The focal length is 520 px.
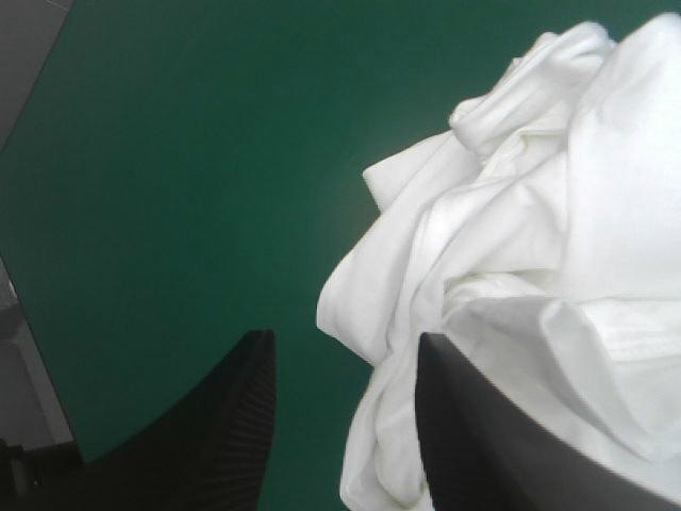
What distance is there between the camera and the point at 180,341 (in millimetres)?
347

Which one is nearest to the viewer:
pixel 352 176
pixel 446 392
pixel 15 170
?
pixel 446 392

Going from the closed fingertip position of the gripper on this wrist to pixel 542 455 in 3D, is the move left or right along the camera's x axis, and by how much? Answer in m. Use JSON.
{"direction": "right", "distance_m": 0.026}

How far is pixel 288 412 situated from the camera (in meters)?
0.29

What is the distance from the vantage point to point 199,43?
37.1cm

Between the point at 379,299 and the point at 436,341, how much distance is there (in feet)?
0.32

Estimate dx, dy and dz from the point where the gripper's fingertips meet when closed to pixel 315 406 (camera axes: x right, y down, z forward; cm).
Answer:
(-1.4, 6.0, 15.5)

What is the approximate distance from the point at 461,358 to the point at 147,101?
364 mm

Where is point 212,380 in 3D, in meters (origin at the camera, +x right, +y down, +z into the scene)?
(-0.023, 0.027, 0.094)

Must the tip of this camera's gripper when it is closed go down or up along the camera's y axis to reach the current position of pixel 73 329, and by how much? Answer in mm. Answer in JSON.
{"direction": "down", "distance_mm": 47}

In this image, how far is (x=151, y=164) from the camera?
0.39 m

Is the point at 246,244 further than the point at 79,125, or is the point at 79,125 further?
the point at 79,125

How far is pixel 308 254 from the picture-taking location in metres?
0.29

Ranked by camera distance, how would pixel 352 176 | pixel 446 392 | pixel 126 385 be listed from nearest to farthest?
pixel 446 392 < pixel 352 176 < pixel 126 385

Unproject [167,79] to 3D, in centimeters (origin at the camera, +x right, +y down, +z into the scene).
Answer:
(-12.7, -11.1, 39.0)

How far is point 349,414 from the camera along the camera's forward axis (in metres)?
0.27

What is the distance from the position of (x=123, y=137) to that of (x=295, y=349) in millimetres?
235

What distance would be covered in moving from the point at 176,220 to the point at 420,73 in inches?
7.79

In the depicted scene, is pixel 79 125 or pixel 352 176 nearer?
pixel 352 176

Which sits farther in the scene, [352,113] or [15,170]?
[15,170]

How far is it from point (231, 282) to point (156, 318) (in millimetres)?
76

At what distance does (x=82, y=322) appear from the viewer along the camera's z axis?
417mm

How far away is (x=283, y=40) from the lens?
12.63 inches

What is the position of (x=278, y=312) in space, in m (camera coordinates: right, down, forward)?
(-0.035, 0.047, 0.300)

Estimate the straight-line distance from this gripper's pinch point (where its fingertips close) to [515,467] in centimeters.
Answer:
5.8

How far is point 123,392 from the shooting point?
375 mm

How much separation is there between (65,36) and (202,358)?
0.35m
